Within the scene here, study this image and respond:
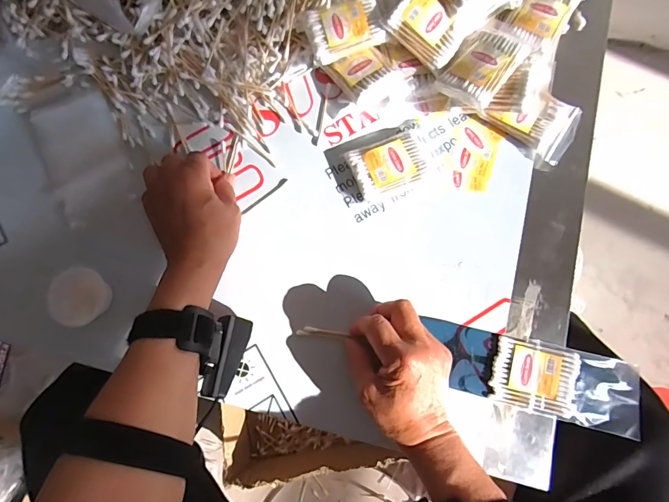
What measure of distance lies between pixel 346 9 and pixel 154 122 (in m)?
0.232

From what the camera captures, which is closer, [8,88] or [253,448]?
[8,88]

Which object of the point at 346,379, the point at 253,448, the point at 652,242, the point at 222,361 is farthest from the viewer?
the point at 652,242

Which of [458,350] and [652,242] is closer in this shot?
[458,350]

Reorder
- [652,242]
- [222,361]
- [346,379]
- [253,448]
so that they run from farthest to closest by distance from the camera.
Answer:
[652,242] > [253,448] > [346,379] > [222,361]

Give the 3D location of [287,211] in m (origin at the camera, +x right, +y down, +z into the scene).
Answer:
(-0.048, -0.040, 0.405)

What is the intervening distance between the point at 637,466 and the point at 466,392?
155 mm

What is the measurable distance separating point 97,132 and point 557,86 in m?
0.498

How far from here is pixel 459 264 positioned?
0.394 meters

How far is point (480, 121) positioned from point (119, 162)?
1.252ft

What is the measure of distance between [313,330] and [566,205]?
28.4 centimetres

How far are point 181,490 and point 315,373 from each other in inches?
5.73

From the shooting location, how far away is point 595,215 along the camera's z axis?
0.852 metres

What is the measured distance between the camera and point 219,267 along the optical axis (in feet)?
1.111

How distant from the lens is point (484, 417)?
0.366 m

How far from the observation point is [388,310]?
0.357 metres

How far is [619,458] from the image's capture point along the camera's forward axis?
358 mm

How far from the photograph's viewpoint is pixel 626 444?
36.1cm

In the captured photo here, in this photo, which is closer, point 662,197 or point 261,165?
point 261,165

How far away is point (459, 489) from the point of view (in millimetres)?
293

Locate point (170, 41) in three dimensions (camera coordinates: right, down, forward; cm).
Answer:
(-16.9, -21.5, 40.6)

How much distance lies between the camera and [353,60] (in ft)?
1.341

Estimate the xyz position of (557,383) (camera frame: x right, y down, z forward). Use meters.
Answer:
(0.204, 0.121, 0.360)
